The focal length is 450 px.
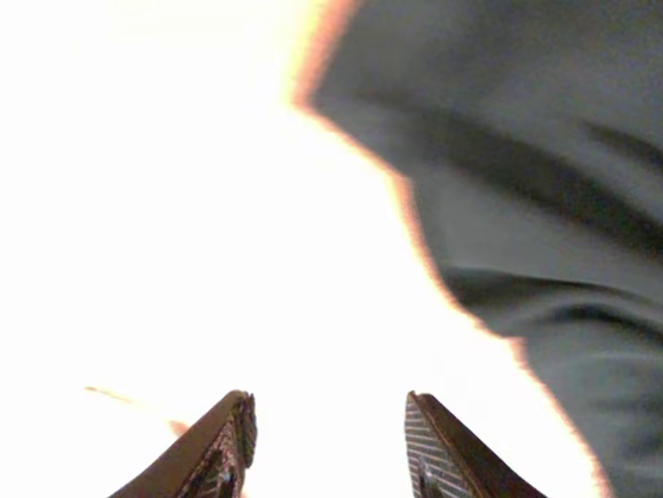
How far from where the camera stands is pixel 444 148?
0.722ft

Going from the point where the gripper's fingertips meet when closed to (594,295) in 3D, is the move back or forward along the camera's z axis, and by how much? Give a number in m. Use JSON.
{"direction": "forward", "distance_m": 0.100}

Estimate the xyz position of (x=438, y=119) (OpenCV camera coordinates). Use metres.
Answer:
(0.053, -0.064, 0.221)

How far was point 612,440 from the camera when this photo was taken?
0.207 meters

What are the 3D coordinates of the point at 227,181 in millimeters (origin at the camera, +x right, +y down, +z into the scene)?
(-66, -42, 283)

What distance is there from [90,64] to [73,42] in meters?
0.023

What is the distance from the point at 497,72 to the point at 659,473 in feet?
0.635

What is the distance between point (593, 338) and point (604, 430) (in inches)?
1.91

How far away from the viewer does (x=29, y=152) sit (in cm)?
35.1

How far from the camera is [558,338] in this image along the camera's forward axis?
20.4 centimetres

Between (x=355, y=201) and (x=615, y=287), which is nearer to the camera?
(x=615, y=287)

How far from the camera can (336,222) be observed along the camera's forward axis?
0.845 feet

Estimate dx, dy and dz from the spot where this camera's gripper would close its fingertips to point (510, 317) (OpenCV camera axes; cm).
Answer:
(8.7, -0.1, 12.2)

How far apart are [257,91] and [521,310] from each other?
190mm

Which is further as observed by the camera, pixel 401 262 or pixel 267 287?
pixel 267 287

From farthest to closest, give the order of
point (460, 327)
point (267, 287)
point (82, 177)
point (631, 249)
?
1. point (82, 177)
2. point (267, 287)
3. point (460, 327)
4. point (631, 249)

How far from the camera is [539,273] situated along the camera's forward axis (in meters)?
0.204

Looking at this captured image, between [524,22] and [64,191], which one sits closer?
[524,22]

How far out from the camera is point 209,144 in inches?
11.20

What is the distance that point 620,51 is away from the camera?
0.618 feet

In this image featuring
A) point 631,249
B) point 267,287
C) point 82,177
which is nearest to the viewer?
point 631,249

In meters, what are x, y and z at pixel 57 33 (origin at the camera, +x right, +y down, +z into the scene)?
(-0.200, -0.157, 0.323)

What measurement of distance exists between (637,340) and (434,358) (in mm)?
95

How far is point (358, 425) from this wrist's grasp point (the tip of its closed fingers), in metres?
0.188

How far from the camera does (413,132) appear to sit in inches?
8.97

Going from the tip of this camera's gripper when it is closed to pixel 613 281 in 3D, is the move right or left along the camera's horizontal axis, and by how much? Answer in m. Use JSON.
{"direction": "right", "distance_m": 0.121}
